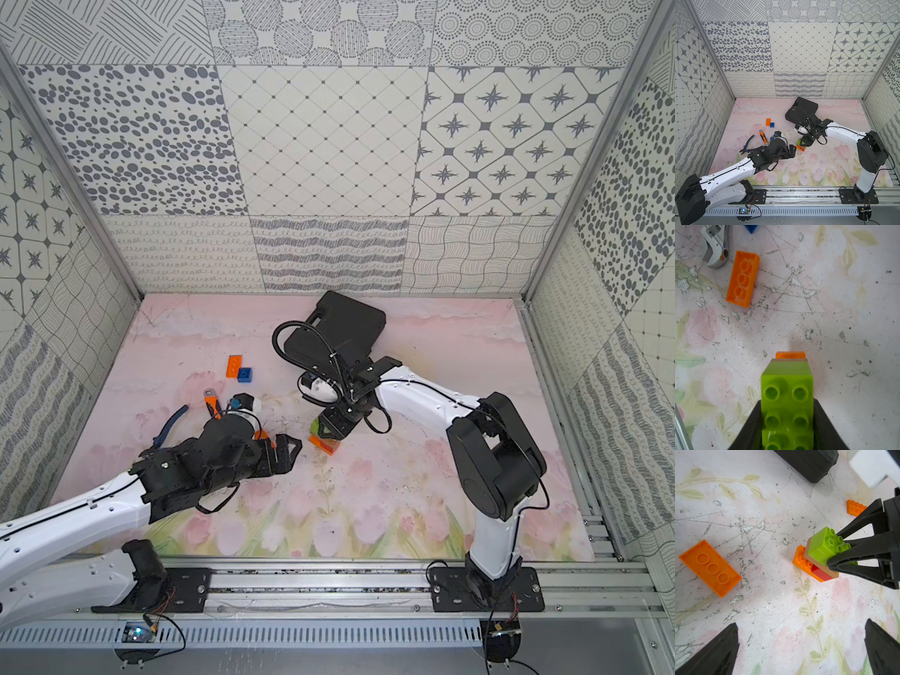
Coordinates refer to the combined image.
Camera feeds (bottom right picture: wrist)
Operator: Work out how far the gripper fingertips are from the upturned orange brick seen at (709, 568). Use centimeters. Roughly is fine.
Robot: 13 cm
Operator: Please report the distance between the fingertips and the lime green brick seen at (821, 548). Use centimeters. Roughly is fine.
Robot: 9 cm
Operator: For this frame, decide whether the end effector is aligned with the red brick seen at (820, 574) to within 2 cm. Reply YES or NO.
Robot: NO
Operator: Am I, at my fingertips, closer than 5 cm to the orange base brick seen at (801, 558)? Reply YES or NO.
Robot: NO
